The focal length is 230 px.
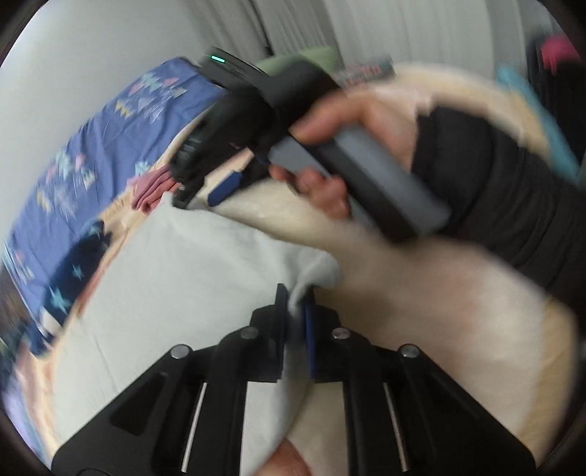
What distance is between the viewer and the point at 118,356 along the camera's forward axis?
0.144m

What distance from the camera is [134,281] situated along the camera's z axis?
0.201 m

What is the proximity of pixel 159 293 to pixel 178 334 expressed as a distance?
0.172ft

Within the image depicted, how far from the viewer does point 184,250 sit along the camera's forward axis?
0.645 ft

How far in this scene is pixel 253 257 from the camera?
0.522ft

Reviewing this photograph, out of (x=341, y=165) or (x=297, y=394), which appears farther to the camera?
(x=341, y=165)

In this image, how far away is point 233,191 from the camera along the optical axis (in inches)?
9.20

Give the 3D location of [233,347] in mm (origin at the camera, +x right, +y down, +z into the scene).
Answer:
(-22, 43, 74)

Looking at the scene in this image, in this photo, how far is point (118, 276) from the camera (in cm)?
21.9

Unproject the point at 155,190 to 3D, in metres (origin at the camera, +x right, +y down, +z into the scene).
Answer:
(-0.215, -0.066, 0.300)

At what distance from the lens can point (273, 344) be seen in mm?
80

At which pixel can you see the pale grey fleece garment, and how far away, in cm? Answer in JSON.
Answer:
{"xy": [176, 278], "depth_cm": 18.0}

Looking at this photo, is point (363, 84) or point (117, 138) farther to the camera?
point (117, 138)

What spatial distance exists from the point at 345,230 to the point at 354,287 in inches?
1.84

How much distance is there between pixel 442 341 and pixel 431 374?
5.5 centimetres

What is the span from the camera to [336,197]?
0.132 metres

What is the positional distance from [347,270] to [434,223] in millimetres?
64

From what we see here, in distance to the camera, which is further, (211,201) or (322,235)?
(211,201)
